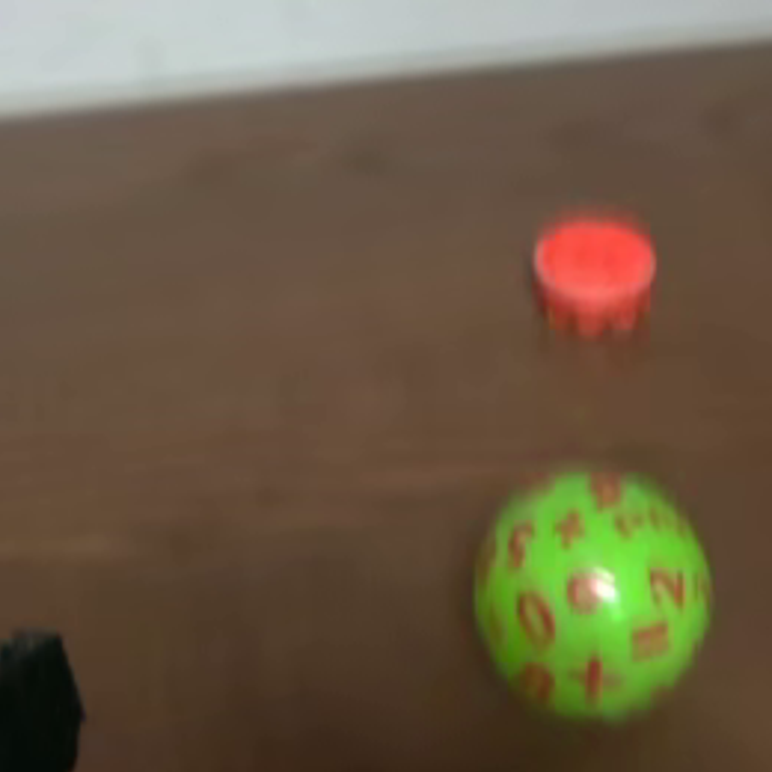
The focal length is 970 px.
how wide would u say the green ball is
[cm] 6.1 cm.
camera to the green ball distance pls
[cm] 24.0 cm.
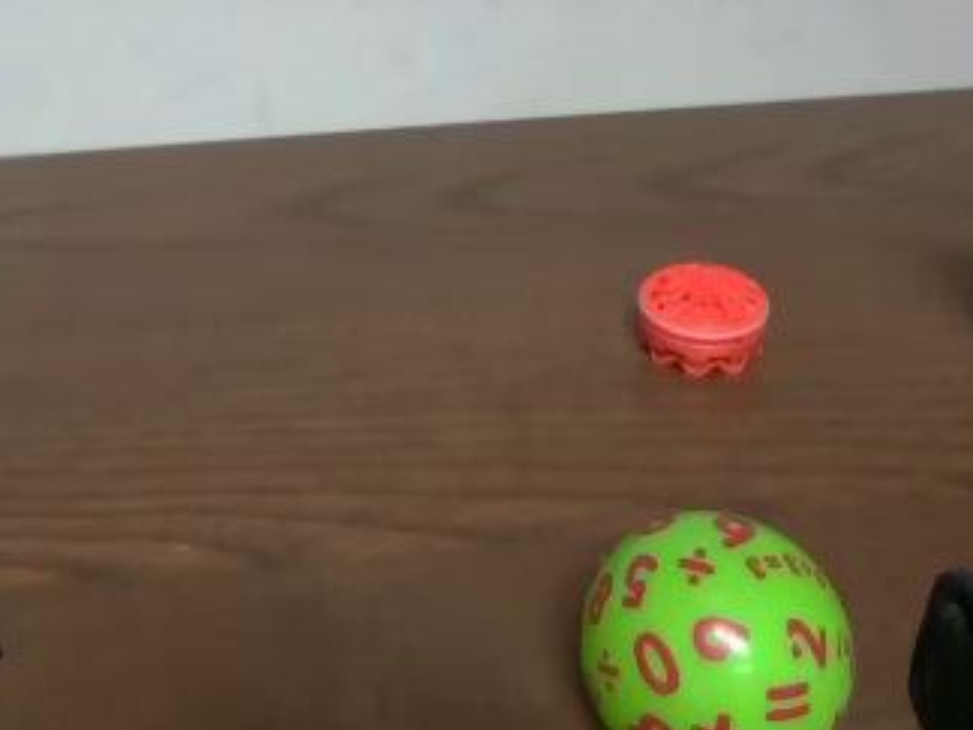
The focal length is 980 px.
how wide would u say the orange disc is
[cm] 4.9 cm.
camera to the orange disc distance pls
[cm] 39.2 cm.
